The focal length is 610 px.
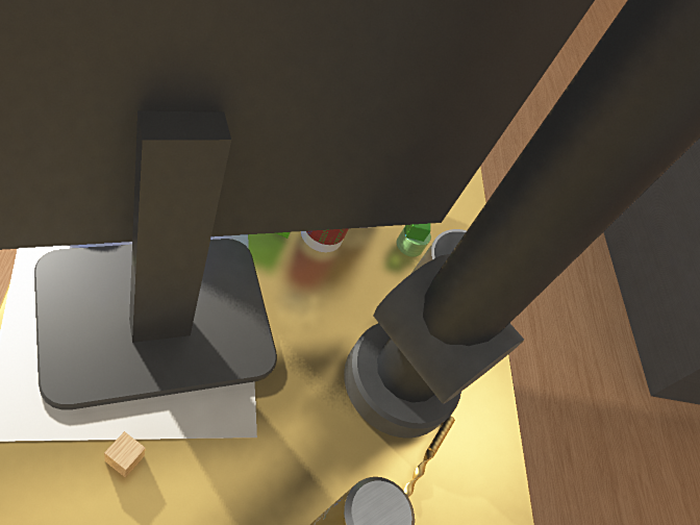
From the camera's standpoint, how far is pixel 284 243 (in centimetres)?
71.2

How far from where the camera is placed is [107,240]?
47.8 cm

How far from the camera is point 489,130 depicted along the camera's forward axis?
1.659 feet

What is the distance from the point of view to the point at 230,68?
1.228 feet

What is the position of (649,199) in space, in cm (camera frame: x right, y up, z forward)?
(90.4, 19.0, 189.4)

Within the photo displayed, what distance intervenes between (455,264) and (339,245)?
0.920 ft

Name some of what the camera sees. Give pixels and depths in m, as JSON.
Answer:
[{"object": "monitor", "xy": [153, 147], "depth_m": 0.374}, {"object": "block", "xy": [124, 454], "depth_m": 0.506}]

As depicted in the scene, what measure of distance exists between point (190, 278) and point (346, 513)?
0.224 meters

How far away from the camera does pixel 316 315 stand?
0.669 metres

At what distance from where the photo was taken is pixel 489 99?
1.550 ft

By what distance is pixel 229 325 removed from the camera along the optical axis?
2.025 ft

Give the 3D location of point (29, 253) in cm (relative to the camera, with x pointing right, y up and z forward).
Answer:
(-32.2, 0.9, 60.4)

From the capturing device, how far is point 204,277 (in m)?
0.640

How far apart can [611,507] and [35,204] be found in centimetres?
151.1

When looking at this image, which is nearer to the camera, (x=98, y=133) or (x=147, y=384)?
(x=98, y=133)

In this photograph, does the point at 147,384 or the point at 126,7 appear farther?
the point at 147,384

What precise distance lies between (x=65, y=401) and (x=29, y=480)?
6.8 centimetres

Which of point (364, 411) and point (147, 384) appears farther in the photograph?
point (364, 411)
